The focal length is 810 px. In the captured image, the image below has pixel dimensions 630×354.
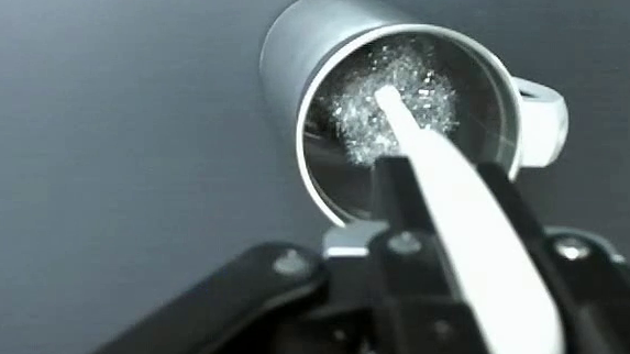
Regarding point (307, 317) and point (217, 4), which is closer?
point (307, 317)

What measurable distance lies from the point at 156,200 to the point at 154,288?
61 millimetres

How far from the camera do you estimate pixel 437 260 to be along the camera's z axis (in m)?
0.13

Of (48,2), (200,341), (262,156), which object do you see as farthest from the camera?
(262,156)

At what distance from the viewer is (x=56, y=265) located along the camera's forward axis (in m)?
0.53

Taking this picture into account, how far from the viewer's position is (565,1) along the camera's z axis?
1.704 ft

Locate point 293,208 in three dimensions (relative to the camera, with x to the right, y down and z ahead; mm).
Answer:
(-15, 20, 536)

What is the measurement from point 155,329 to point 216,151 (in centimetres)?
41.9

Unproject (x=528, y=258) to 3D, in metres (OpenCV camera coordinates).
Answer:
(0.034, 0.013, 0.130)

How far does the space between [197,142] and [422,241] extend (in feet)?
1.31

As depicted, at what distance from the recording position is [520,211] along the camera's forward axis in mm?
147

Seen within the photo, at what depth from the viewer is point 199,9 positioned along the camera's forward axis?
49.8cm

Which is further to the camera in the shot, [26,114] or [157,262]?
[157,262]

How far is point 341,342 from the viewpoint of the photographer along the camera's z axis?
0.12 m

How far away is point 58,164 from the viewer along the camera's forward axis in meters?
0.51

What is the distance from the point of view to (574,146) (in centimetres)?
54.4

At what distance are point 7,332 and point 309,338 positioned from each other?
1.543 feet
